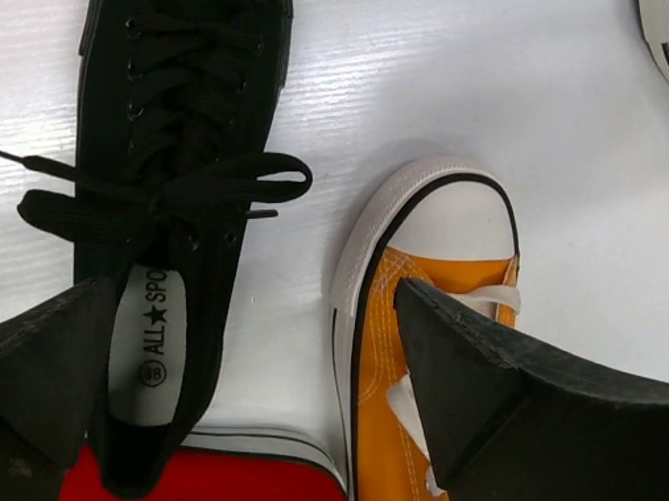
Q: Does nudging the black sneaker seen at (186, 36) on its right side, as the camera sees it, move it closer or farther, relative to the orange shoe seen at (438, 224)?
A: Farther.
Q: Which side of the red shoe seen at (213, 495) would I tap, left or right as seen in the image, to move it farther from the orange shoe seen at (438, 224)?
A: Right.
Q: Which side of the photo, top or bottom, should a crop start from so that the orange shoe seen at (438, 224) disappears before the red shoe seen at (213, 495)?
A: Top.
